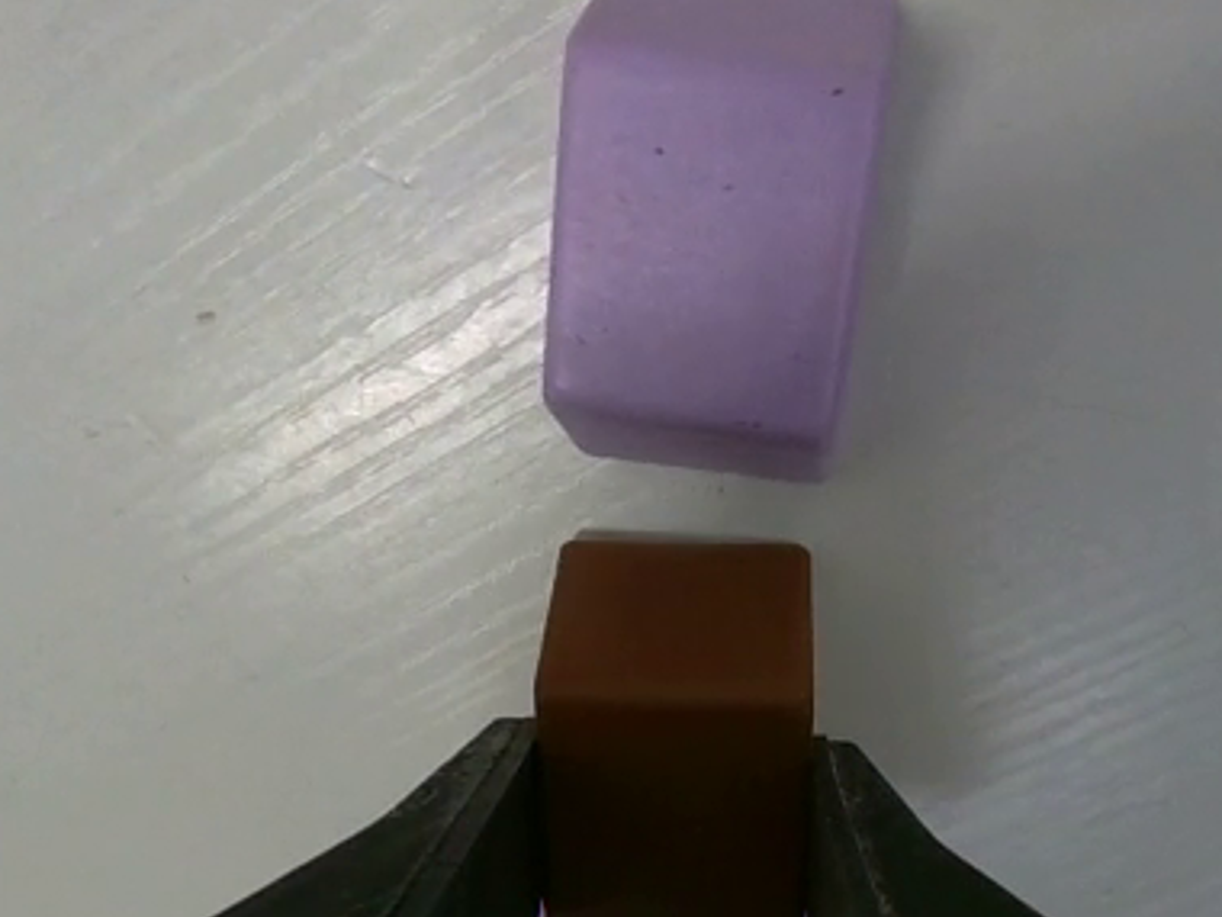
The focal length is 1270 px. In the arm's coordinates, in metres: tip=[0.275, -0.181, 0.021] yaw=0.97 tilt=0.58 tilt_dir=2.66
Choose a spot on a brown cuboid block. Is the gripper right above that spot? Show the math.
Brown cuboid block: pixel (676, 670)
Spot straight below the gripper: (672, 760)
Offset right in the image ≈ 0.001 m
Offset up in the image ≈ 0.016 m
Image right, in the arm's axes = (cos(yaw), sin(yaw)) = (cos(0.97), sin(0.97)) = (0.565, 0.825)
Image up, in the arm's axes = (-sin(yaw), cos(yaw)) = (-0.825, 0.565)
Move = offset right × image right + offset up × image up = 0.001 × (0.565, 0.825) + 0.016 × (-0.825, 0.565) = (-0.013, 0.010) m
New position = tip + move = (0.275, -0.181) + (-0.013, 0.010) = (0.262, -0.171) m
Length of the move = √((-0.013)² + 0.010²) = 0.016 m
Lined up (within 0.02 m)? 0.016 < 0.02, so yes
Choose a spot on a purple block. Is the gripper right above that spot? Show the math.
Purple block: pixel (728, 94)
Spot straight below the gripper: (672, 760)
Offset right in the image ≈ 0.007 m
Offset up in the image ≈ 0.071 m
Image right, in the arm's axes = (cos(yaw), sin(yaw)) = (cos(0.97), sin(0.97)) = (0.565, 0.825)
Image up, in the arm's axes = (-sin(yaw), cos(yaw)) = (-0.825, 0.565)
Move = offset right × image right + offset up × image up = 0.007 × (0.565, 0.825) + 0.071 × (-0.825, 0.565) = (-0.055, 0.046) m
New position = tip + move = (0.275, -0.181) + (-0.055, 0.046) = (0.220, -0.135) m
Length of the move = √((-0.055)² + 0.046²) = 0.072 m
Lined up (within 0.02 m)? 0.072 ≥ 0.02, so no
